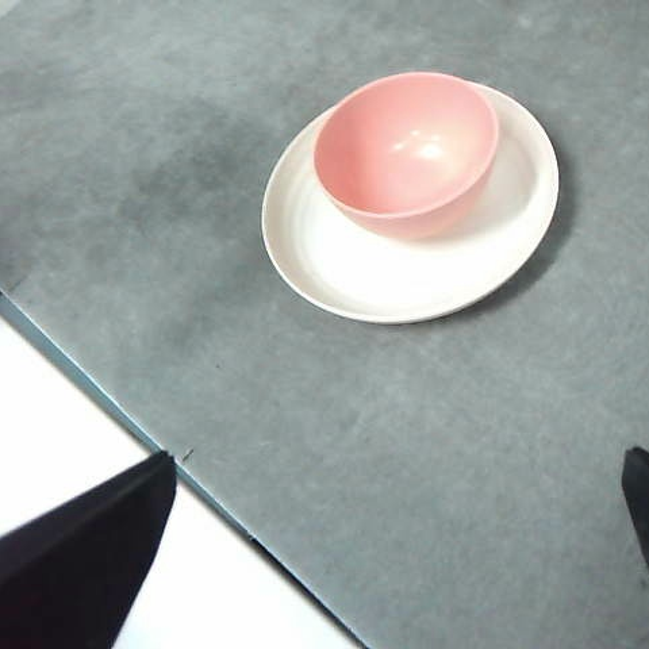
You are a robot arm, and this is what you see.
Report fingertip-to-white plate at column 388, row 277 range. Use a full sentence. Answer: The distance separating the white plate from the fingertips is 28.6 cm.
Measure how far the red bowl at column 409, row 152 is from the gripper's fingertips. Use a full sentence. Answer: From the end effector fingertips to the red bowl it is 34.8 cm.
